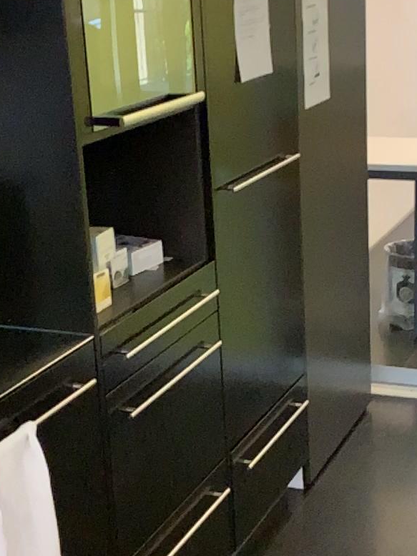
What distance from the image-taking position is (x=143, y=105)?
93.1 inches

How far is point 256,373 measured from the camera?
119 inches

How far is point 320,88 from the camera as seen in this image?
325cm

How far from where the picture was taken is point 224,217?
2.72 m

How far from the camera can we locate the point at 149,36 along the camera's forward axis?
233cm

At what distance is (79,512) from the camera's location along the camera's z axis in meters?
2.11

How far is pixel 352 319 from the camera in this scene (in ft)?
12.3

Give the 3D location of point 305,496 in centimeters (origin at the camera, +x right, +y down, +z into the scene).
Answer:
(28, 65, 335)

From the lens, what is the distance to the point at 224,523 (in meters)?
2.86

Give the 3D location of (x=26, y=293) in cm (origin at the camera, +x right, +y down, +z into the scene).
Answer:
(-35, 3, 219)

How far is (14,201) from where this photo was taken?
7.05ft
